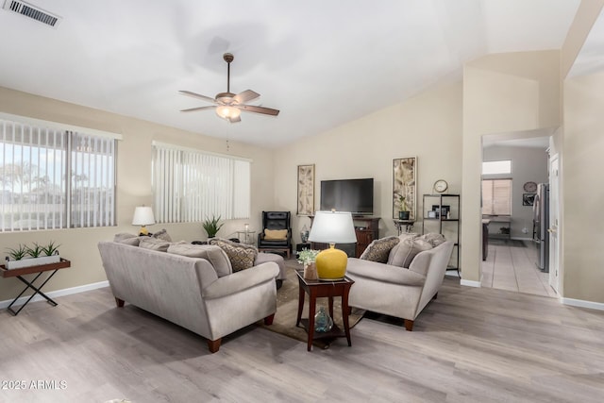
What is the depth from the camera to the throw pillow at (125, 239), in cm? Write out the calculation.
Edges: (114, 236), (139, 241)
Actual size parallel to the image plane ≈ 30.4 cm
Size in the image = √((139 - 114)² + (241 - 236)²) = 25 px
Focal length ≈ 290 px
Distance = focal length · actual size / size in the image = 290 · 30.4 / 25 = 352.6 cm
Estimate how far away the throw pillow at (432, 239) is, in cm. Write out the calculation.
Edges: (420, 238), (445, 238)
Actual size parallel to the image plane ≈ 31.2 cm
Size in the image = 445 - 420 = 25 px
Distance = focal length · actual size / size in the image = 290 · 31.2 / 25 = 361.9 cm
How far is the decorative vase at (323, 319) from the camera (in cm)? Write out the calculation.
Edges: (323, 307), (323, 332)
Actual size parallel to the image plane ≈ 25.2 cm
Size in the image = 332 - 307 = 25 px
Distance = focal length · actual size / size in the image = 290 · 25.2 / 25 = 292.3 cm
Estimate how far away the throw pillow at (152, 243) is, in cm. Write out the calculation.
Edges: (139, 241), (168, 247)
Actual size parallel to the image plane ≈ 31.3 cm
Size in the image = √((168 - 139)² + (247 - 241)²) = 30 px
Distance = focal length · actual size / size in the image = 290 · 31.3 / 30 = 302.6 cm
